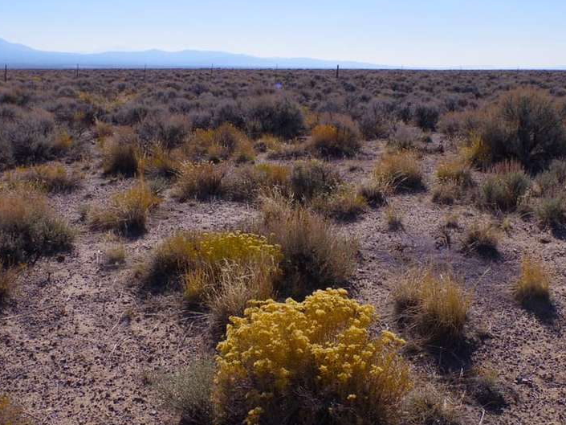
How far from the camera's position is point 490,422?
345 cm

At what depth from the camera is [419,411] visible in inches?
134

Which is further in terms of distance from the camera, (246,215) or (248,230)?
(246,215)

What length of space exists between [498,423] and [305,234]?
2.55m

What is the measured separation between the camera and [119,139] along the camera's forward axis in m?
10.9

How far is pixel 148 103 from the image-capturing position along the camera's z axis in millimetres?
18142

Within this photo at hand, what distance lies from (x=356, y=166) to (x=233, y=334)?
293 inches

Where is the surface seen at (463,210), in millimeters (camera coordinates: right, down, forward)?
(2607, -37, 7745)

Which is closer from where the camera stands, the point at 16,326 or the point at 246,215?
the point at 16,326

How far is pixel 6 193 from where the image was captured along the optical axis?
7757 millimetres

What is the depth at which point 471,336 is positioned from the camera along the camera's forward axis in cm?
438

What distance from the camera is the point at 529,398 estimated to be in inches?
145

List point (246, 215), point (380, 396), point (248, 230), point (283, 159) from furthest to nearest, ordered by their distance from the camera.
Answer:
point (283, 159) → point (246, 215) → point (248, 230) → point (380, 396)

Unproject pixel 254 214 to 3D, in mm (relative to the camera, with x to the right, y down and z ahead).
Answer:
(-400, 31, 7388)

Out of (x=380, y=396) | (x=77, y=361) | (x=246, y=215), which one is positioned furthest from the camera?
(x=246, y=215)

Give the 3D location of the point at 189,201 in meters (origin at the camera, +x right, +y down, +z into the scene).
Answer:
(-1.44, -0.18, 8.26)

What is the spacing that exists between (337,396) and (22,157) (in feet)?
32.6

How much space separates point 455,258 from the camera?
6.02 m

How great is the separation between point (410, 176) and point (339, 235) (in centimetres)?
333

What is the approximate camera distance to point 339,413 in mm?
3159

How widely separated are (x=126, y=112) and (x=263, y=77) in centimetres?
2426

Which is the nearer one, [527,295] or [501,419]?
[501,419]

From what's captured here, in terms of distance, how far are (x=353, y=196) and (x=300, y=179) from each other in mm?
985
